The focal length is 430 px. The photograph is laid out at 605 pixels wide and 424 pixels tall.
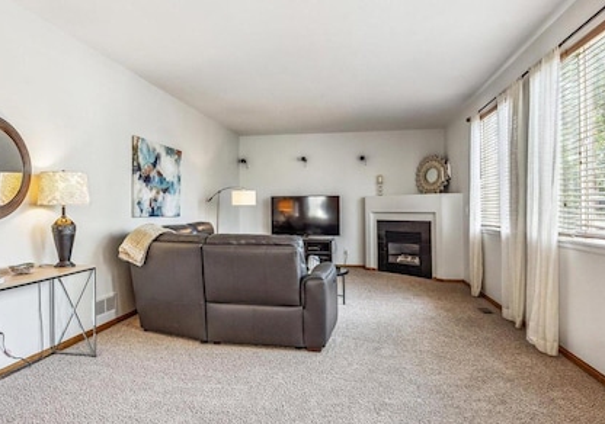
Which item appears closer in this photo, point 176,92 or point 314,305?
point 314,305

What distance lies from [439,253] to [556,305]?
378 centimetres

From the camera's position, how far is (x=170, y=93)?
542 cm

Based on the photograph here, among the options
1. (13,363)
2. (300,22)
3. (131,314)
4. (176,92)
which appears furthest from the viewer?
(176,92)

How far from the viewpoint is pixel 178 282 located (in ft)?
11.5

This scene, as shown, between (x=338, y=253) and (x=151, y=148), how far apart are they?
4335 millimetres

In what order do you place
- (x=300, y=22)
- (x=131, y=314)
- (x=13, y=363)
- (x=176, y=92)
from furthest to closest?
1. (x=176, y=92)
2. (x=131, y=314)
3. (x=300, y=22)
4. (x=13, y=363)

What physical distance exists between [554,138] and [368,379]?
7.19 ft

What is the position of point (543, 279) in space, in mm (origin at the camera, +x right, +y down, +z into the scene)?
(1814, 528, 3343)

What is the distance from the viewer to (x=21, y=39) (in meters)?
3.05

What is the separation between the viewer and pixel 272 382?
8.78 ft

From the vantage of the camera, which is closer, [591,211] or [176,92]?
[591,211]

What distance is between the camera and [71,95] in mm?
3581

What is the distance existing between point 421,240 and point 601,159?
451 cm

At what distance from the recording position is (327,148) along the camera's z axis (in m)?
8.36

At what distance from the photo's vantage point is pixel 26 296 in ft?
9.85

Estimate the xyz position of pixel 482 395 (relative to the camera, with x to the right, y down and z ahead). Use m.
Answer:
(1.05, 1.09, 2.51)

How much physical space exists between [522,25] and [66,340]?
4542 mm

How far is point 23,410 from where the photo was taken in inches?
87.2

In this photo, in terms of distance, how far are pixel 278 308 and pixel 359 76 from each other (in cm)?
284

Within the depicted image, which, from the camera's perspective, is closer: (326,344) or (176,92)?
(326,344)

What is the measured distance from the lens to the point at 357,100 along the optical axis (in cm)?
596

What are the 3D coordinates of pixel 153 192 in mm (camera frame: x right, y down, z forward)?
(-1789, -222, 5006)
